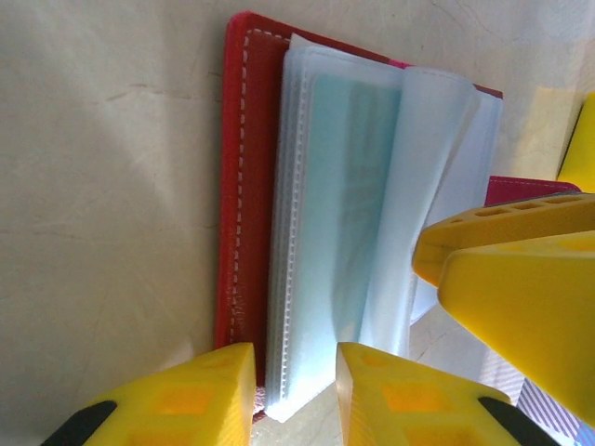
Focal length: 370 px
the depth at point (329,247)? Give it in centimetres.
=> ~9.6 cm
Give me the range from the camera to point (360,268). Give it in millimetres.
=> ~111 mm
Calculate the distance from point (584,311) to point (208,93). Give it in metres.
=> ~0.083 m
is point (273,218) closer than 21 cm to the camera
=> yes
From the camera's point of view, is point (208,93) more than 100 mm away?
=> no
